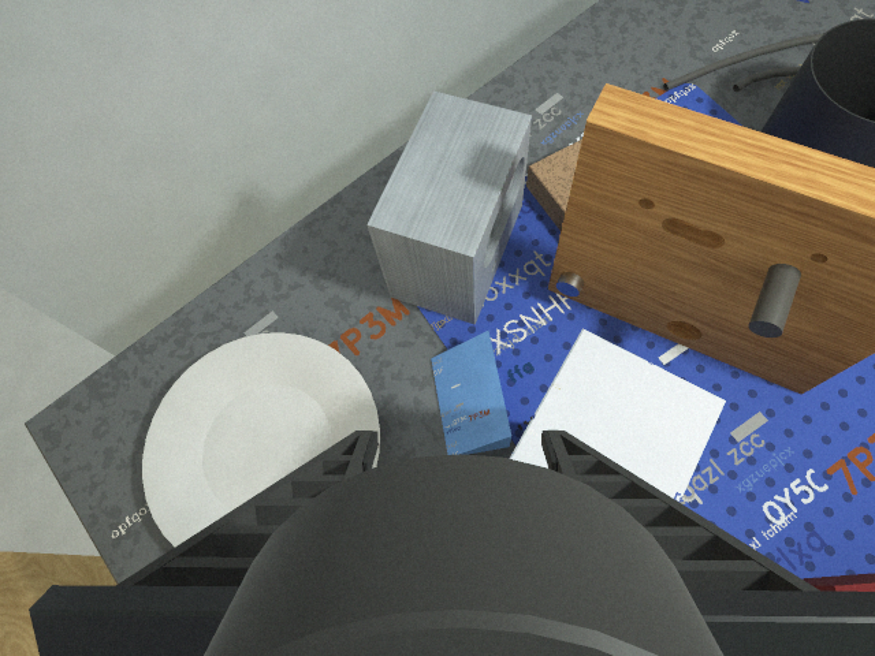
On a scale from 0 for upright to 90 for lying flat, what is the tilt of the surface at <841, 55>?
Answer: 0°.
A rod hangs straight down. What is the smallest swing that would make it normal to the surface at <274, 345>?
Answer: 18°.
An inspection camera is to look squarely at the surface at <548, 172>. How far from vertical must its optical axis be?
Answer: 0°.
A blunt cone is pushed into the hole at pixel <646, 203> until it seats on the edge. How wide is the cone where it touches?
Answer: 0.8 cm.
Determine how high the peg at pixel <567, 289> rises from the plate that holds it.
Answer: 0.9 cm.
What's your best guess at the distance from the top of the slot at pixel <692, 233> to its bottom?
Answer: 0.9 cm.
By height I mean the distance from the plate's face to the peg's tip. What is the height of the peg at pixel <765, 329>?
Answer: 3.4 cm.
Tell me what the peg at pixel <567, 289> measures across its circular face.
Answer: 1.7 cm.
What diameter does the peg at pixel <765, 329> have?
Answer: 1.5 cm.
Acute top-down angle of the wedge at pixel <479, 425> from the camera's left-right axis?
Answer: 81°.
